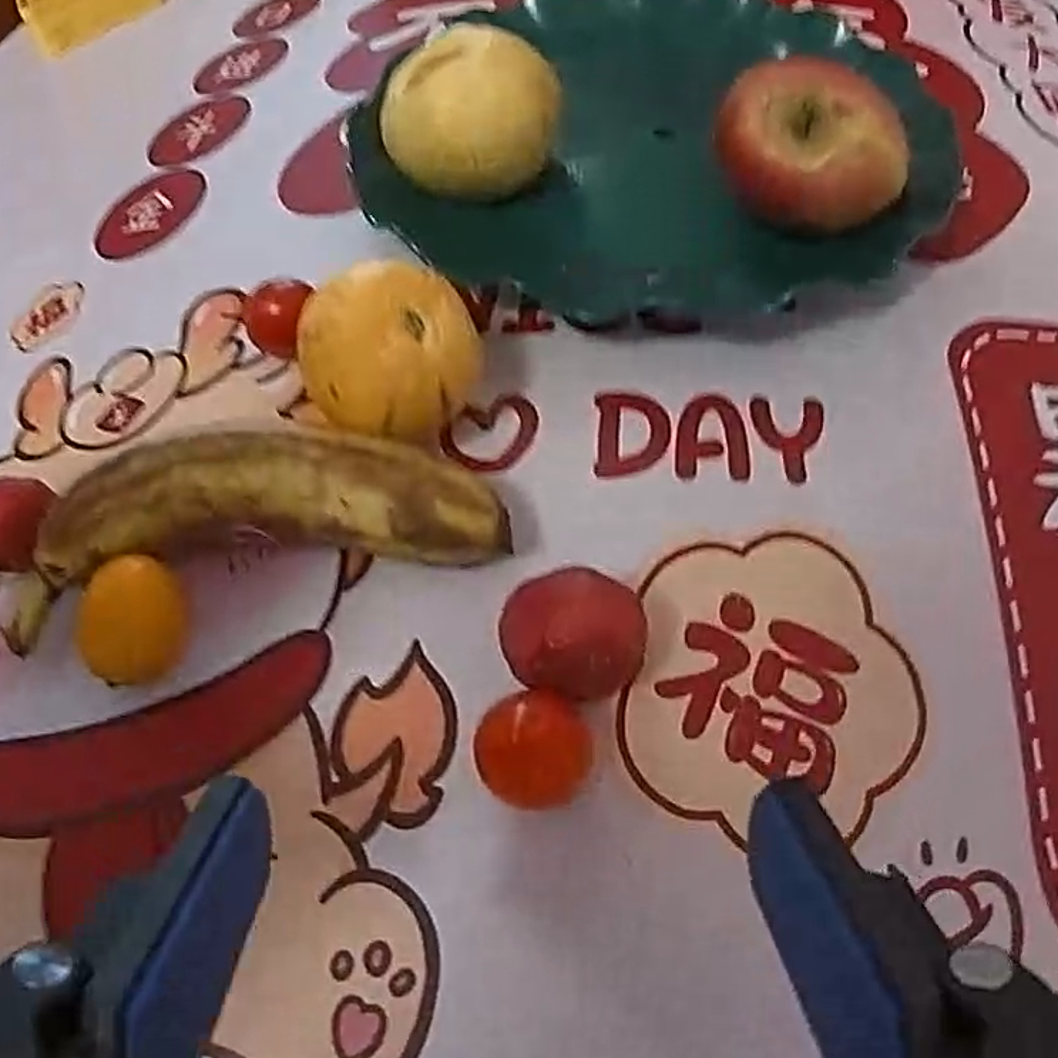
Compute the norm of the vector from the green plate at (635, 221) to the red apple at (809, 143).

I'd say 2.8 inches.

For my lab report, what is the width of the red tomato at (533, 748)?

Around 1.0 inches across.

